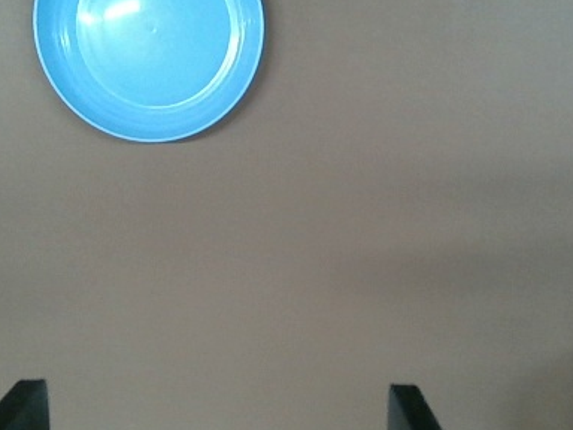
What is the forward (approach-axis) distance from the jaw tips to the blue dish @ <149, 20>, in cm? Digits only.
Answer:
37.1
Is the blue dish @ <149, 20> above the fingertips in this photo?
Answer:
yes
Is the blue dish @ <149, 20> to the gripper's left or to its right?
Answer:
left
